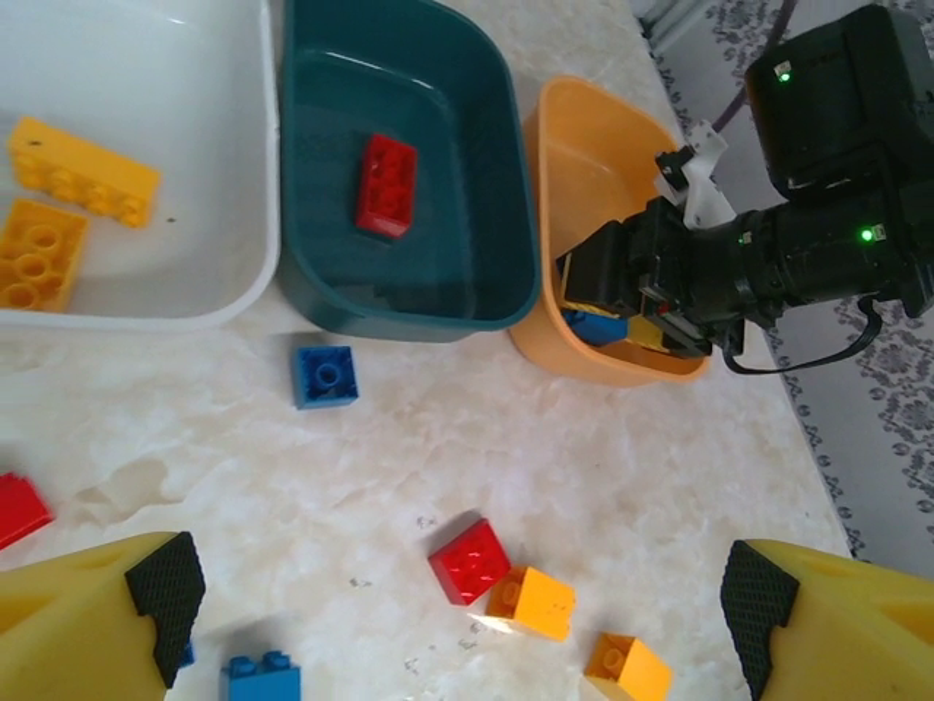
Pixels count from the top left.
[request] After exchanging the two side halves of this picture, would the right half contain the yellow brick at (60, 164)?
[reply] yes
[request] Trading the positions of the yellow brick at (60, 164) and the red lego at (472, 562), which of them, the yellow brick at (60, 164) or the red lego at (472, 562), moves to the right?
[reply] the yellow brick
[request] Scrolling through this picture from its lower end, which of the yellow brick at (60, 164) or the red lego at (472, 562) do you come across first?
[reply] the red lego
